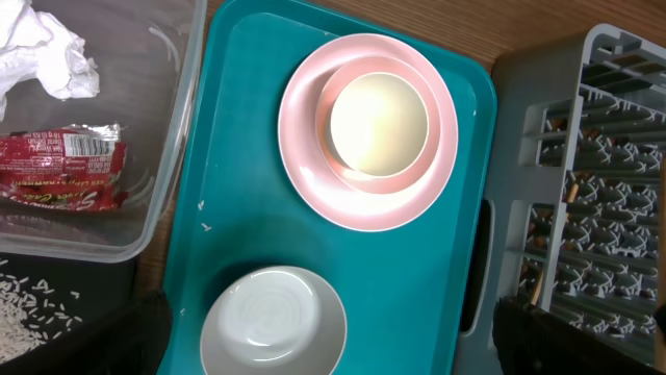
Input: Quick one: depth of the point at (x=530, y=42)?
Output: 16 in
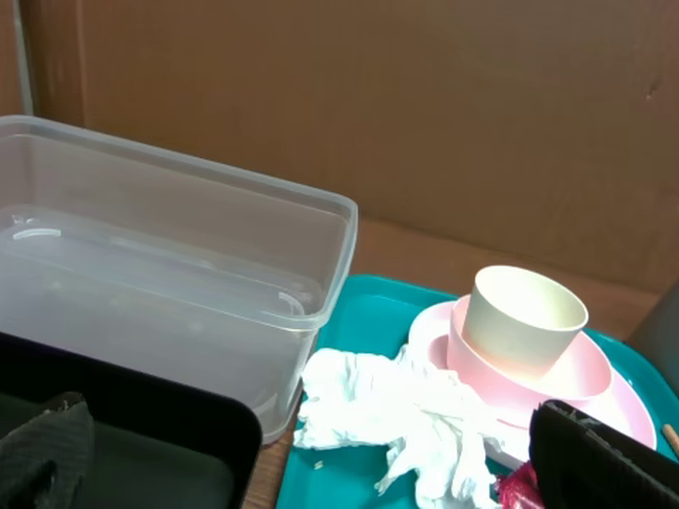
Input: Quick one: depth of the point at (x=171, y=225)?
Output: 17 in
